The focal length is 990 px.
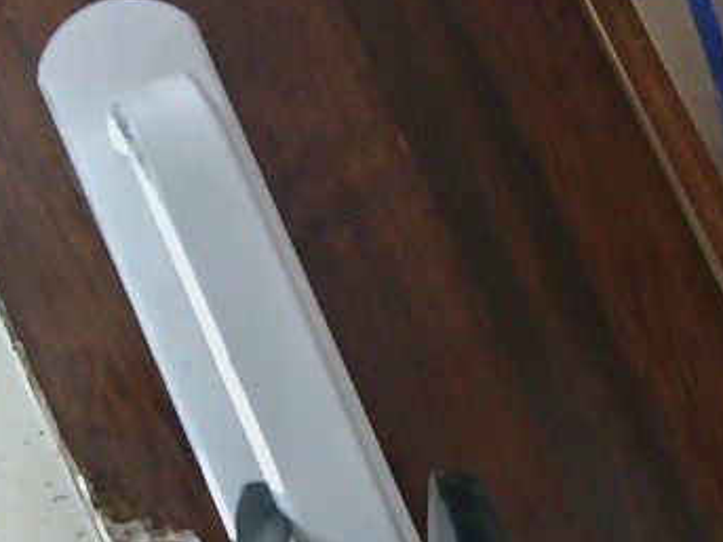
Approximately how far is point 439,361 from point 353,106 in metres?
0.050

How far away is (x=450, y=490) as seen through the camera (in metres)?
0.143

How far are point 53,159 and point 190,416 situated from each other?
0.171 ft

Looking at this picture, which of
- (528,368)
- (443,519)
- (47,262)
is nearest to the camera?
(443,519)

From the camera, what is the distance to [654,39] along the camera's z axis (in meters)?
0.299

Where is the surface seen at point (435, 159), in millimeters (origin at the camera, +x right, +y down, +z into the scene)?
(21, -32, 288)

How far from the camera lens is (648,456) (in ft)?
0.952

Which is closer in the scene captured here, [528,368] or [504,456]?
[504,456]

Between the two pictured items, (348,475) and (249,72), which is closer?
(348,475)

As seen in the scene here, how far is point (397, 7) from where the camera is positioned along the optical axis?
290 millimetres

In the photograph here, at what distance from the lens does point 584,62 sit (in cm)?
29.9

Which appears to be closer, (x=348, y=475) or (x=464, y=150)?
(x=348, y=475)

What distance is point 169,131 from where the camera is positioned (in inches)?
5.66

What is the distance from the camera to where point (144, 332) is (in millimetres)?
163

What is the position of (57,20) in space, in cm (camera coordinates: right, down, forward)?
(-5.5, -4.5, 17.5)

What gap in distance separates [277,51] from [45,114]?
44mm

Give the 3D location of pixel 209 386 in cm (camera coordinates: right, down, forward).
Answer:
(-2.5, 1.9, 16.0)

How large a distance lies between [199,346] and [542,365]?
5.93 inches

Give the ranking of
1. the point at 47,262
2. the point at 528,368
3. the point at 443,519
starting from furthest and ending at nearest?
the point at 528,368
the point at 47,262
the point at 443,519

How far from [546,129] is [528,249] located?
0.119 feet

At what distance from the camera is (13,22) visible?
17.3 centimetres

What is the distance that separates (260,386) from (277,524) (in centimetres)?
2.1

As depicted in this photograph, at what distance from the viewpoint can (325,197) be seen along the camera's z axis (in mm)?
184
